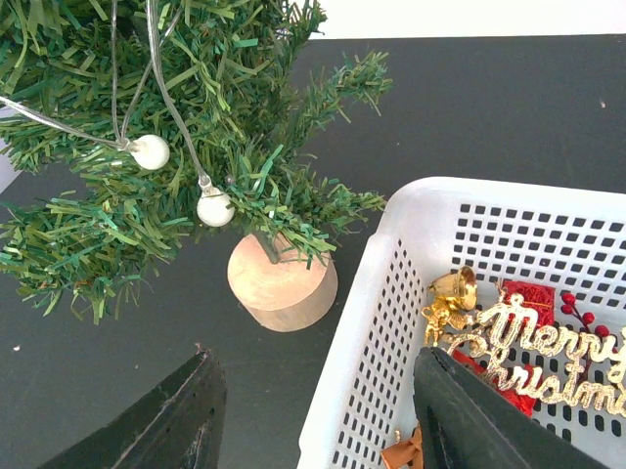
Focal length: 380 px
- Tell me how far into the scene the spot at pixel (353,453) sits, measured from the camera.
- Approximately 224mm.
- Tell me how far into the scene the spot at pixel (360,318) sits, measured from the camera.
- Approximately 236mm.
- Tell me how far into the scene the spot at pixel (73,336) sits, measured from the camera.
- Approximately 407mm.
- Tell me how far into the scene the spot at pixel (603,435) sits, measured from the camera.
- Approximately 255mm.
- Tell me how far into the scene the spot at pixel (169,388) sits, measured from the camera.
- Approximately 70mm.
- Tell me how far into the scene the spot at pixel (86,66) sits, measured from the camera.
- Approximately 134mm.
